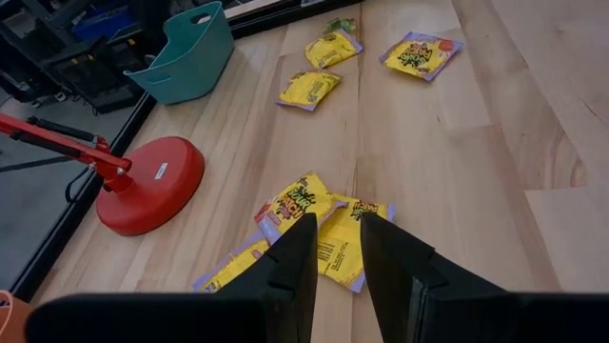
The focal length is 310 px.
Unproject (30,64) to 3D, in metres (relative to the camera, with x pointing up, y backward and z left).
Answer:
(1.104, -3.066, 2.770)

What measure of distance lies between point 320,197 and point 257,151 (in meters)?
0.131

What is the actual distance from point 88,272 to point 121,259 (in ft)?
0.152

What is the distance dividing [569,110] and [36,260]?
1.988 feet

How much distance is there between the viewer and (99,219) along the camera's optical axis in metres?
0.416

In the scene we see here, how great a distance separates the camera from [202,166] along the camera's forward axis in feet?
1.321

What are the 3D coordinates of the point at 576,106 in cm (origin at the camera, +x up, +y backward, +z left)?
(6.3, -28.1, -24.9)

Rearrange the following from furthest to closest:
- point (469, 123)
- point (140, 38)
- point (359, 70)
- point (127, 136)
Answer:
point (140, 38), point (127, 136), point (359, 70), point (469, 123)

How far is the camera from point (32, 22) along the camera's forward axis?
3.056 metres

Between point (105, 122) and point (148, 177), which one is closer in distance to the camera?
point (148, 177)

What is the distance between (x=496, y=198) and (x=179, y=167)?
1.120ft

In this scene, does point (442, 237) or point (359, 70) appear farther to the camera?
point (359, 70)

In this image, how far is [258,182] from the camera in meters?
0.357

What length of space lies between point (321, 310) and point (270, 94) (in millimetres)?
322

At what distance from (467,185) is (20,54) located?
4197 millimetres

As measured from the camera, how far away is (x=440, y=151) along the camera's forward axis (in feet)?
0.985

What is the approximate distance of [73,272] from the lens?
0.367 metres

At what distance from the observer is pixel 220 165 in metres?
0.400

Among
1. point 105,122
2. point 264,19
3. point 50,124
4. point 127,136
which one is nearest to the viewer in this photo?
point 50,124

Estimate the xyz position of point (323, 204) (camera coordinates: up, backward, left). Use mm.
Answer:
(-28, -289, -15)

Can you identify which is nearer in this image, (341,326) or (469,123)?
(341,326)

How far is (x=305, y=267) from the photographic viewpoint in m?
0.071

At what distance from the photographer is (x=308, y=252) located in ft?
0.252
